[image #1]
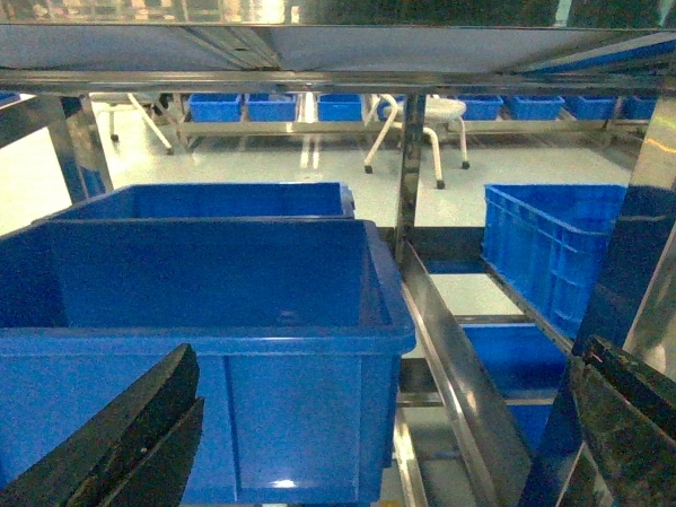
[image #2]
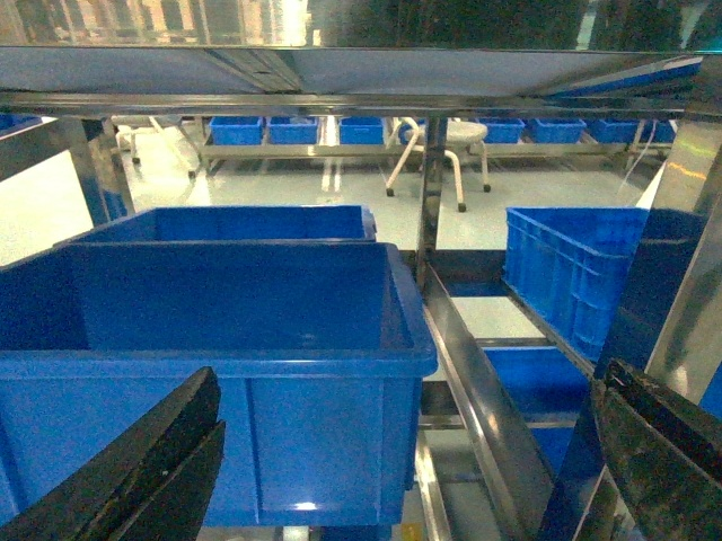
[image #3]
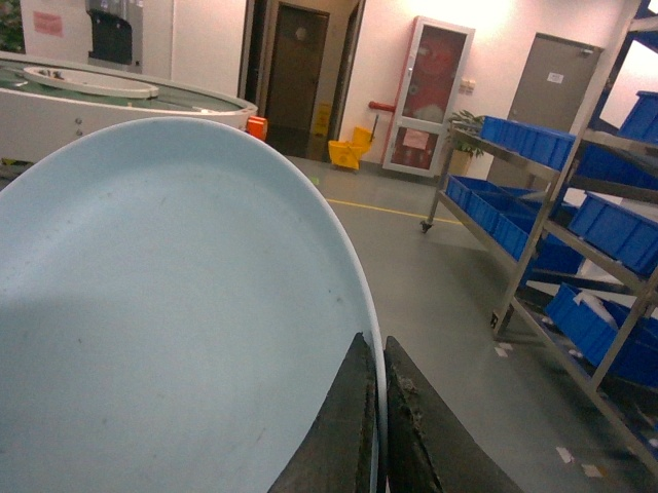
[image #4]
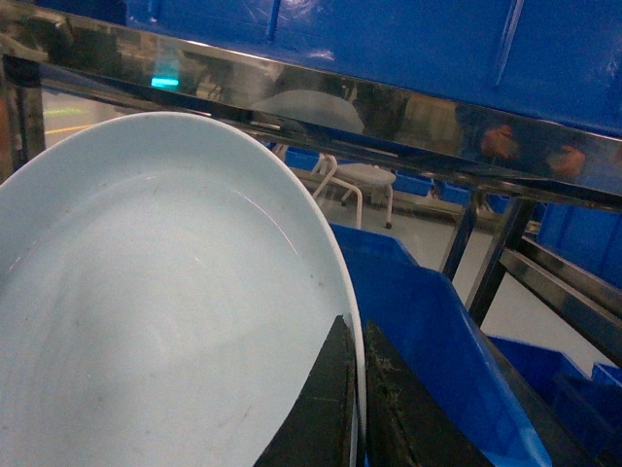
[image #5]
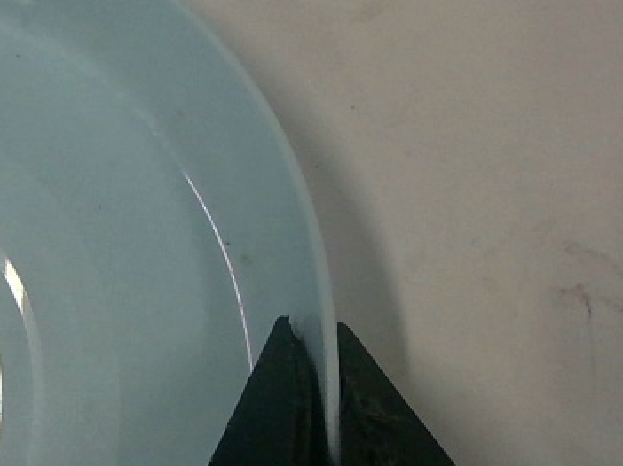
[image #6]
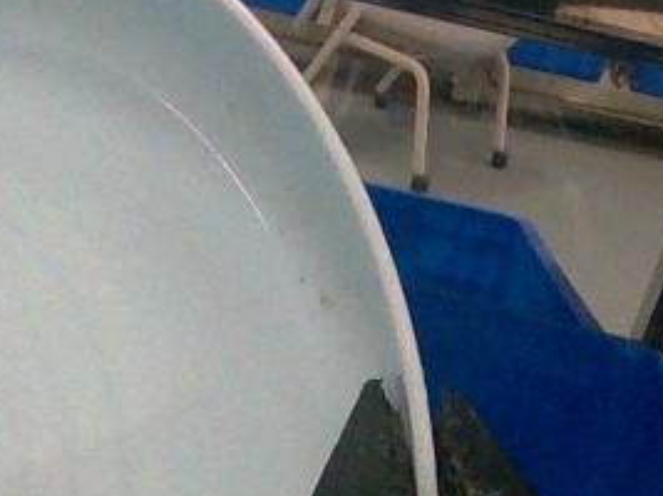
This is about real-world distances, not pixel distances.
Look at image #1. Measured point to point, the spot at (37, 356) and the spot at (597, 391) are 13.7 in apart.
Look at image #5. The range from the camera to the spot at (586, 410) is 4.3 in.
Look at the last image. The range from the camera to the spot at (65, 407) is 4.9 in.
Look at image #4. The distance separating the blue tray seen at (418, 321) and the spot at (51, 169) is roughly 25.2 in.
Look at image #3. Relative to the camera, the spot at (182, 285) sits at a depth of 5.3 in.
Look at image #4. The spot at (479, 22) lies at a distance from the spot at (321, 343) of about 10.9 in.
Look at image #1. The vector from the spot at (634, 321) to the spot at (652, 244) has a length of 1.6 in.
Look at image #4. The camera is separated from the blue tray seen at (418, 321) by 27.2 in.
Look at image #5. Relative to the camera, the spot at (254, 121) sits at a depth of 4.4 in.
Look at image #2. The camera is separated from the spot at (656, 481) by 3.3 in.
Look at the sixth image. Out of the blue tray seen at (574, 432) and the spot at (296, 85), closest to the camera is the spot at (296, 85).
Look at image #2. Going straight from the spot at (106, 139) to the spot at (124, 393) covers 28.9 in.
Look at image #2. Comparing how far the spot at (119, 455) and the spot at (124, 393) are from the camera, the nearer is the spot at (119, 455).
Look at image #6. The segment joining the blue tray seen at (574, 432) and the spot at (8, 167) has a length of 21.0 in.
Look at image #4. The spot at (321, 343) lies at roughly 4.0 in from the camera.
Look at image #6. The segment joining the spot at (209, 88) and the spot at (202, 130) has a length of 0.2 in.
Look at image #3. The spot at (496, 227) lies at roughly 97.1 in from the camera.
